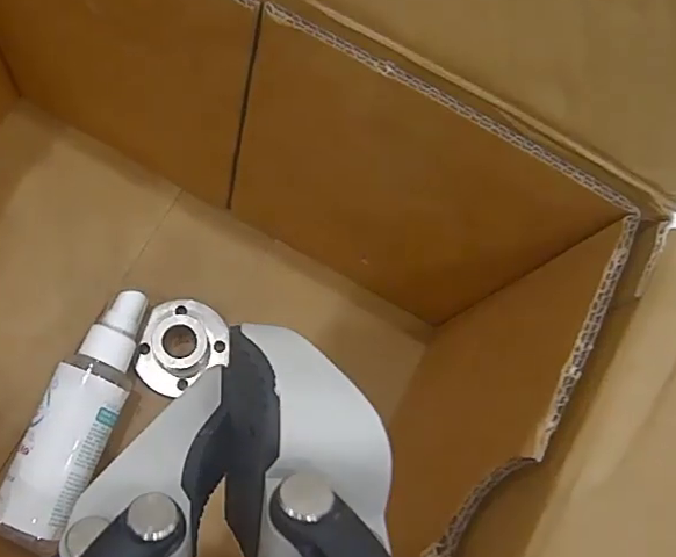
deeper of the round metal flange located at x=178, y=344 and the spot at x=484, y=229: the round metal flange located at x=178, y=344
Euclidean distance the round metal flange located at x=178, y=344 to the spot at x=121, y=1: 16.1 centimetres
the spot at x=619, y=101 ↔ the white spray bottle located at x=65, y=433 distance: 25.1 centimetres
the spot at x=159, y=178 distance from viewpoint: 33.0 centimetres
